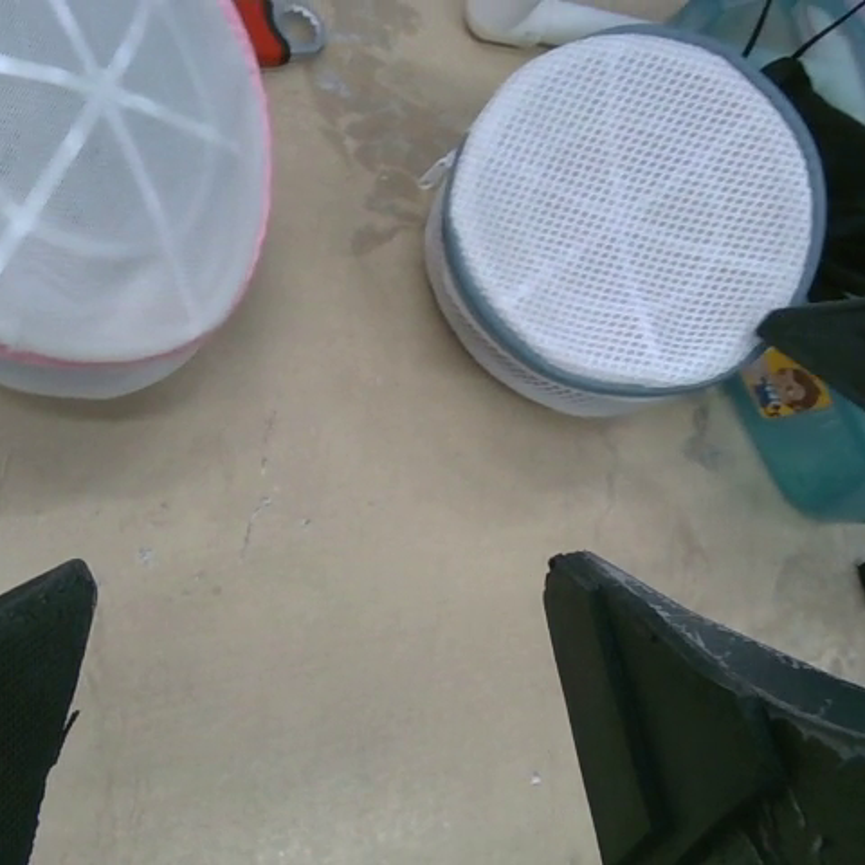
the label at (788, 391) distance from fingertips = 397 millimetres
